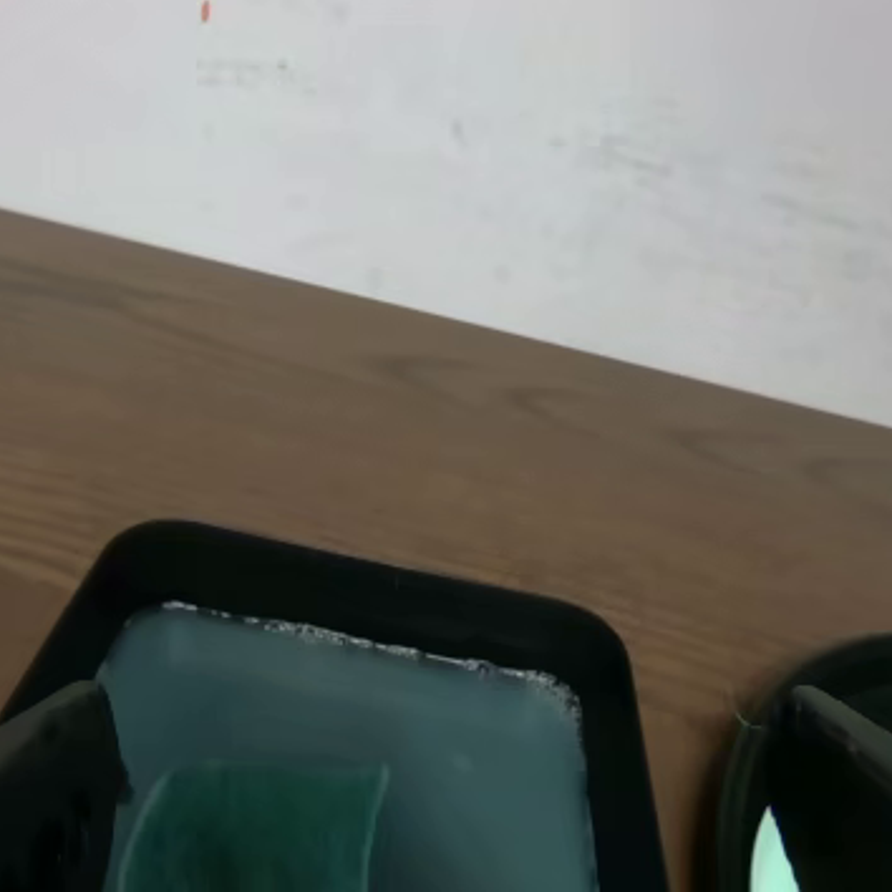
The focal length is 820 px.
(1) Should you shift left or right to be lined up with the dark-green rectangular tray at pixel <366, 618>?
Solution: Left.
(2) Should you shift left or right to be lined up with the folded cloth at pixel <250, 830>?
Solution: Left.
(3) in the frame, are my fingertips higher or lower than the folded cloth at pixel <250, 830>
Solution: Higher.
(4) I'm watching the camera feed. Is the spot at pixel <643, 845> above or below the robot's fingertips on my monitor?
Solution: Below.
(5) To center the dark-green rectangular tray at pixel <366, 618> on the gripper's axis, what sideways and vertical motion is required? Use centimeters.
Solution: Left 3.0 cm, down 12.7 cm.
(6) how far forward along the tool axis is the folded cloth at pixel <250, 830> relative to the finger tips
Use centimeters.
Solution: 8.2 cm.
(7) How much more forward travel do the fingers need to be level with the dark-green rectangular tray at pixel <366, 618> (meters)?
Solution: 0.180 m.
